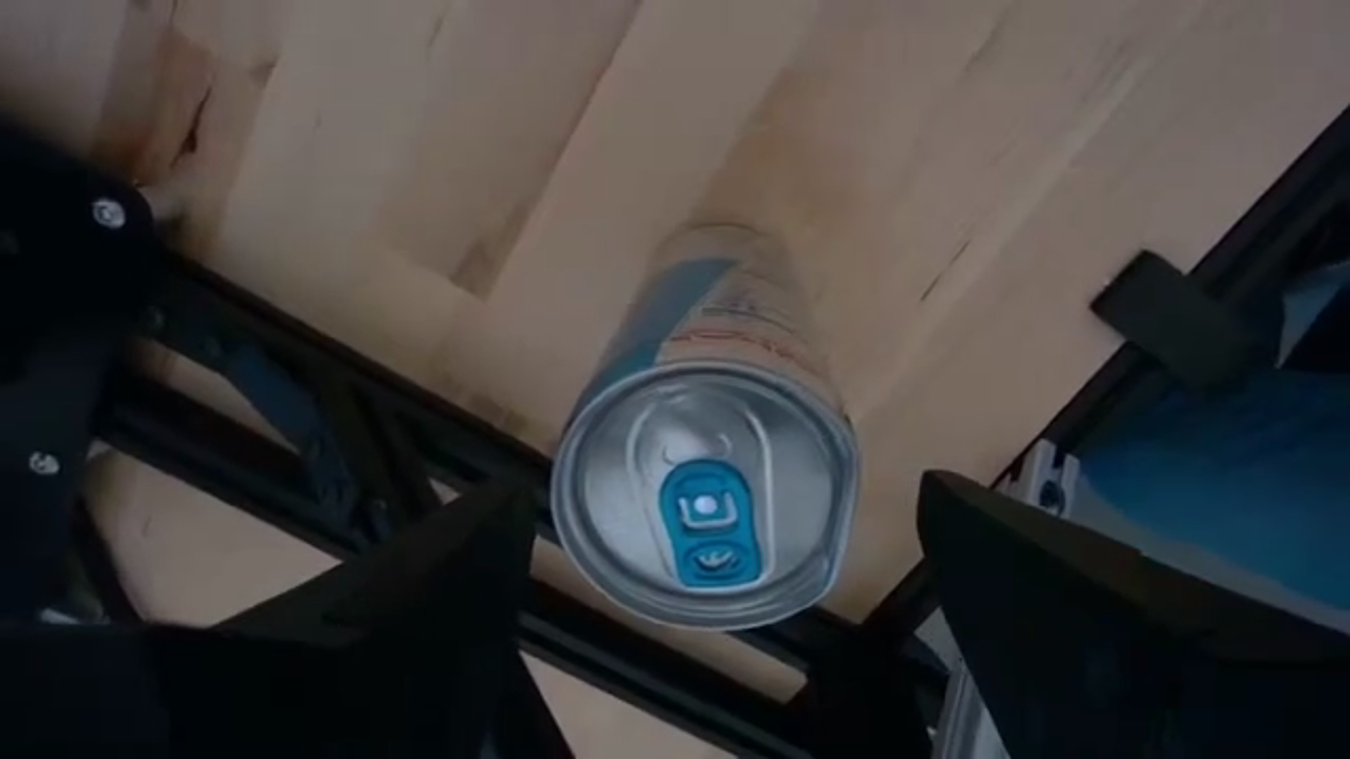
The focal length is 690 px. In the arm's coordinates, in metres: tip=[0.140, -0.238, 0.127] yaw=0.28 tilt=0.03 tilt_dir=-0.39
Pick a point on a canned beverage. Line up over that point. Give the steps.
Canned beverage: at (705, 471)
Where the gripper would land: (737, 479)
Error right in the picture ≈ -0.006 m
Error up in the picture ≈ 0.002 m
Picture right, in the arm's axes = (cos(yaw), sin(yaw)) = (cos(0.28), sin(0.28)) = (0.961, 0.276)
Picture up, in the arm's axes = (-sin(yaw), cos(yaw)) = (-0.276, 0.961)
Move = error right · picture right + error up · picture up = -0.006 · (0.961, 0.276) + 0.002 · (-0.276, 0.961) = (-0.006, 0.000) m
Goal = tip + move = (0.140, -0.238) + (-0.006, 0.000) = (0.134, -0.238) m
Distance to move = √((-0.006)² + 0.000²) = 0.006 m
Lined up to begin with (within 0.02 m)? 0.006 < 0.02, so yes
